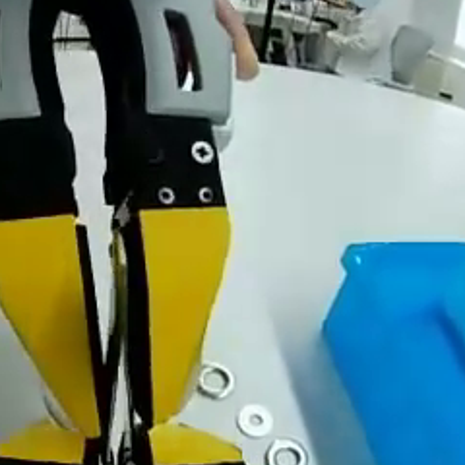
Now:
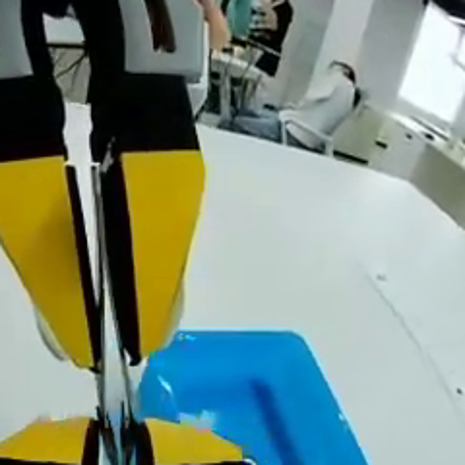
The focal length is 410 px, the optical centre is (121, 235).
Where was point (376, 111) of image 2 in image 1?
[438, 59]
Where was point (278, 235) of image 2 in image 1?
[400, 163]
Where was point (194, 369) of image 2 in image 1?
[382, 294]
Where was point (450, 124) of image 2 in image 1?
out of view
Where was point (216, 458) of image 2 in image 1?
on the gripper
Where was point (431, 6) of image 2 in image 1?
out of view
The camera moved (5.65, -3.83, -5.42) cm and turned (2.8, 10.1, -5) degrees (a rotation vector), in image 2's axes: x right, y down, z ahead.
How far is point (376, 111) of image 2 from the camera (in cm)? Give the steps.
Match in image 1: (438, 59)
Lens distortion: too large to triangulate
Depth ~ 328.2 cm
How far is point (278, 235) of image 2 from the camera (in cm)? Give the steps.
Match in image 1: (400, 163)
Lens distortion: too large to triangulate
Depth ~ 51.1 cm
